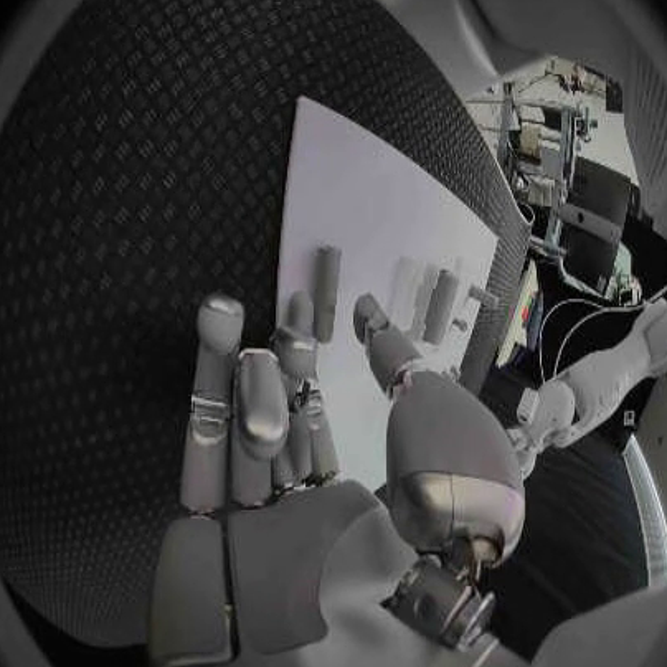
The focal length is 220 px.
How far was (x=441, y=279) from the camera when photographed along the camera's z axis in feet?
0.640

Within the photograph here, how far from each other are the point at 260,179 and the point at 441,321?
18.8 cm

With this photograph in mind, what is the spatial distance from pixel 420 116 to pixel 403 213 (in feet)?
0.238

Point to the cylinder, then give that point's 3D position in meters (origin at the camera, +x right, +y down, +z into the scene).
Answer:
(326, 271), at (-0.004, -0.029, 0.128)

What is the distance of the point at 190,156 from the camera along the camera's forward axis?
0.269 feet

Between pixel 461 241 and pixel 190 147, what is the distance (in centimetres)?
27.6

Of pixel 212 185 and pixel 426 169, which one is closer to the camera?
pixel 212 185

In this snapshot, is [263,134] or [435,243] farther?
[435,243]

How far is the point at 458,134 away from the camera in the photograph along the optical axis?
0.178 m

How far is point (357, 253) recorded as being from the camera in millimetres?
156

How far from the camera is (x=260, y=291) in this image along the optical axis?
12.7 centimetres

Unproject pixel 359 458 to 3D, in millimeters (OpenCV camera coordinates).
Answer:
(32, 127, 261)

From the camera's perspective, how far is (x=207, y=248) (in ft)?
0.336

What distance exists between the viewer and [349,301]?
167 millimetres

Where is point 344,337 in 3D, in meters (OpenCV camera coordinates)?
(0.009, 0.003, 0.176)

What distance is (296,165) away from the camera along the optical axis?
0.110 meters

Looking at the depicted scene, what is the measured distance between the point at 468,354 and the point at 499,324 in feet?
0.758

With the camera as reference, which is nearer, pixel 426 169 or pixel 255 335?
pixel 255 335
